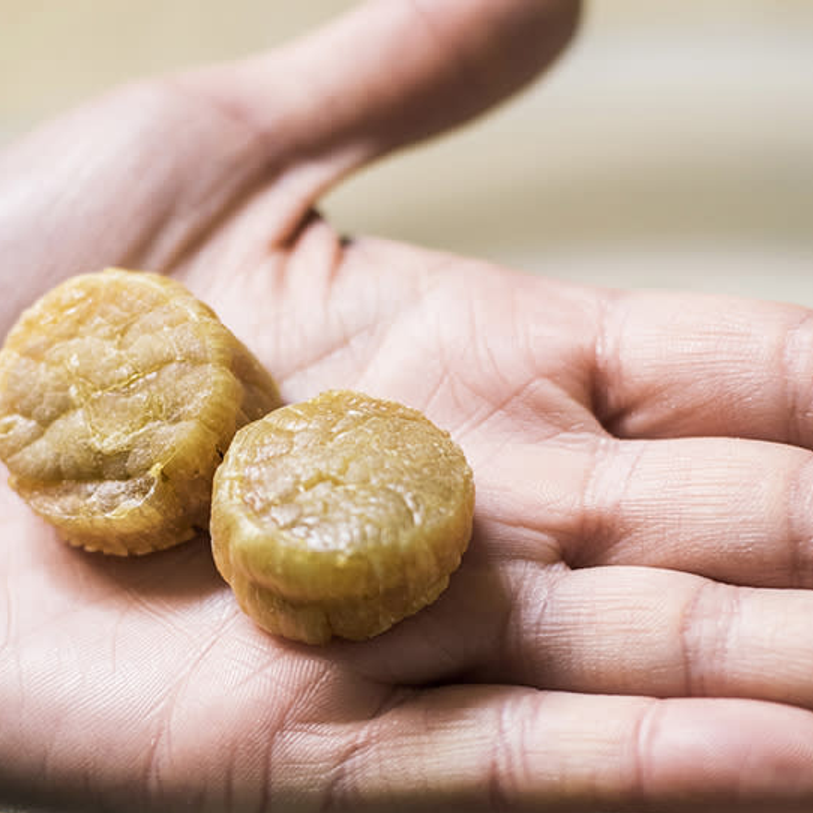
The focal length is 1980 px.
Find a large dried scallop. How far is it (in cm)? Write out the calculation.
Location: (120, 407)
Edges: (81, 545), (156, 275)
Size in pixels = √((156 - 81)² + (545 - 275)²) = 280 px
Actual size ≈ 2.9 cm
Distance = focal length × actual size / size in pixels = 1980 × 2.9 / 280 = 20.5 cm
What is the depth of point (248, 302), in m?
0.228
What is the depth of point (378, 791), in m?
0.185
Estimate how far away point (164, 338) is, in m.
0.205
